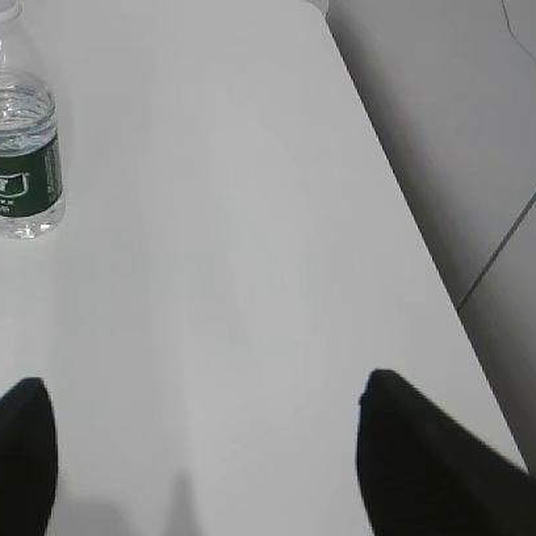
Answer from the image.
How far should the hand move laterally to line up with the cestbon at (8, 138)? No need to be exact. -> The lateral offset of the cestbon at (8, 138) from the gripper fingertips is 12 centimetres left.
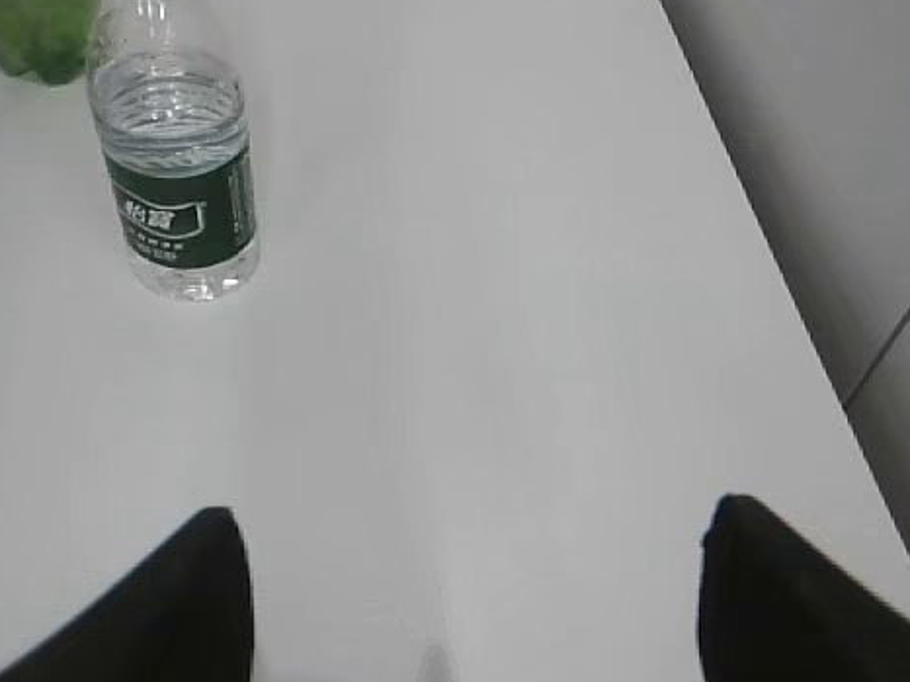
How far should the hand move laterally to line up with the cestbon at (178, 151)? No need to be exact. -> The lateral offset of the cestbon at (178, 151) from the gripper fingertips is 12 centimetres left.
